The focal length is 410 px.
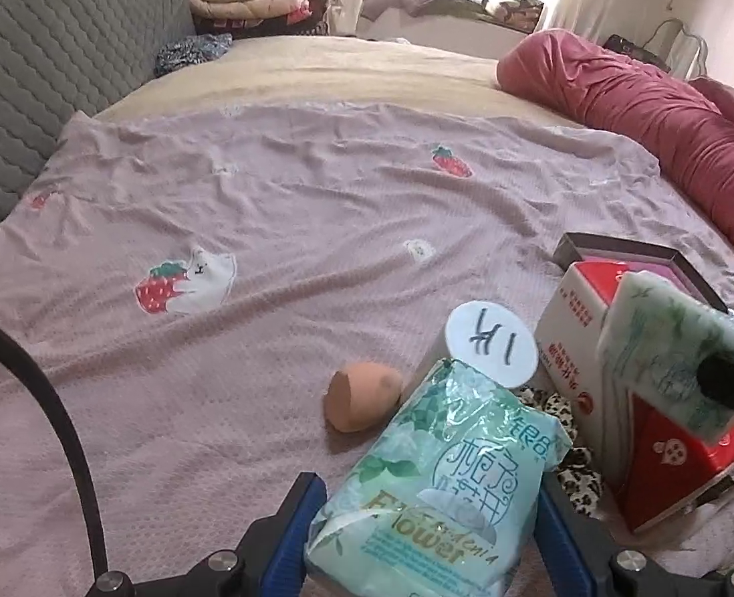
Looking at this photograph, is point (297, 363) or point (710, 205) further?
point (710, 205)

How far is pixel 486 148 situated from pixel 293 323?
50.1cm

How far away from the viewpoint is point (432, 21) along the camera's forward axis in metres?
2.447

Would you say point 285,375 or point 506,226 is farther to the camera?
point 506,226

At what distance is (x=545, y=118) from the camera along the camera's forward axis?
95.3cm

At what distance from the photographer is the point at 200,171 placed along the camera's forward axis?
479 millimetres

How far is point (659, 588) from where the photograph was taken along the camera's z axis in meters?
0.049

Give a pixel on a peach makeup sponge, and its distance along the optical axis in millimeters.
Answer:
[361,398], 230 millimeters

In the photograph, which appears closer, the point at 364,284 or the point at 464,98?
the point at 364,284

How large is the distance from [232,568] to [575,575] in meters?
0.073

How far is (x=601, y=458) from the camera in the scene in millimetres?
231

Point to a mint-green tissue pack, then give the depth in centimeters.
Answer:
(434, 498), 9.0 centimeters

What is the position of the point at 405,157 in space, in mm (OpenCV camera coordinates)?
(48, -197, 548)

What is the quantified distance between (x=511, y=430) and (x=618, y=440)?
6.79 inches

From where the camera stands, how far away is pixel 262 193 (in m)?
0.454

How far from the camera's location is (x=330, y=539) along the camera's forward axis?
8.4 cm

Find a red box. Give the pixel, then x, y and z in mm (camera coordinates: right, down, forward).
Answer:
[642, 425], at (166, 72, 199)

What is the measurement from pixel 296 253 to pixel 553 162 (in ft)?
1.660

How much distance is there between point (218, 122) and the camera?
1.918 feet

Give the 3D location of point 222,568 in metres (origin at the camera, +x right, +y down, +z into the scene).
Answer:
(-0.033, 0.054, 0.069)
